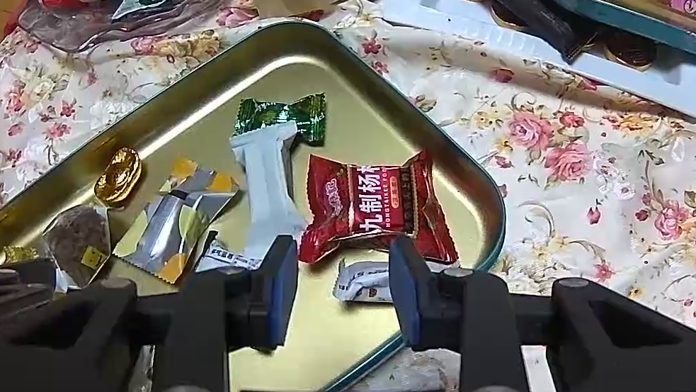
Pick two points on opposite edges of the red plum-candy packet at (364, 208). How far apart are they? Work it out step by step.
Actual span: about 6.9 cm
Edge pixels: (310, 211), (441, 206)
Span in pixels = sqrt((441 - 310)^2 + (211 - 206)^2) = 131 px
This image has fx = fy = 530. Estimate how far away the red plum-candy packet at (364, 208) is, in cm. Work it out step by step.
Depth = focal length * actual span / span in pixels = 530 * 6.9 / 131 = 27.9 cm
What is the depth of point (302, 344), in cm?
25.4
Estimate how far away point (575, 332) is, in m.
0.07
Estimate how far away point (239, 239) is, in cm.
28.9
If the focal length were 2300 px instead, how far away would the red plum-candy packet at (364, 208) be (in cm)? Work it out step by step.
Depth = focal length * actual span / span in pixels = 2300 * 6.9 / 131 = 121.1 cm
